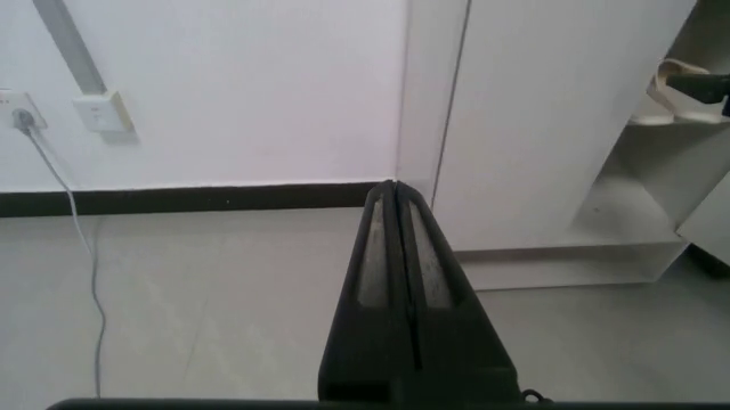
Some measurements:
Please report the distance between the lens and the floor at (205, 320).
26 inches

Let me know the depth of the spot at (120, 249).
29 inches

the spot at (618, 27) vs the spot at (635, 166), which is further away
the spot at (635, 166)

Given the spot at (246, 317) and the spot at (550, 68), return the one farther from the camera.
the spot at (246, 317)

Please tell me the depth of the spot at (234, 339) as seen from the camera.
25 inches

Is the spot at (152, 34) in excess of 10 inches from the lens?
yes

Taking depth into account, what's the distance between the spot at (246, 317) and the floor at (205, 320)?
3 inches

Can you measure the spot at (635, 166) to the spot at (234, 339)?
33 inches

